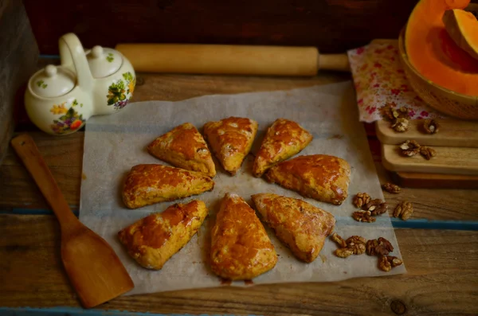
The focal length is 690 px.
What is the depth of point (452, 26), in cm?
94.7
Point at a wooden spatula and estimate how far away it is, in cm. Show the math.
Pixel: (76, 237)
Endpoints: (19, 135), (111, 298)
Size in the image = sqrt((111 - 19)^2 + (298 - 135)^2) = 187 px
Actual size ≈ 24.0 cm
Depth = focal length * actual size / size in the image = 690 * 24.0 / 187 = 88.6 cm
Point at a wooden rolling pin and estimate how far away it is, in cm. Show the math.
Pixel: (230, 60)
Endpoints: (117, 48), (348, 63)
Size in the image = sqrt((348 - 117)^2 + (63 - 48)^2) = 231 px
Actual size ≈ 37.3 cm
Depth = focal length * actual size / size in the image = 690 * 37.3 / 231 = 111.4 cm
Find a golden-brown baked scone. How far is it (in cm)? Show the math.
Pixel: (162, 185)
Endpoints: (123, 188), (213, 181)
Size in the image = sqrt((213 - 123)^2 + (188 - 181)^2) = 90 px
Actual size ≈ 12.4 cm
Depth = focal length * actual size / size in the image = 690 * 12.4 / 90 = 95.1 cm
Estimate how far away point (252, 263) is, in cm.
87.3
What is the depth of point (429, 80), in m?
0.974
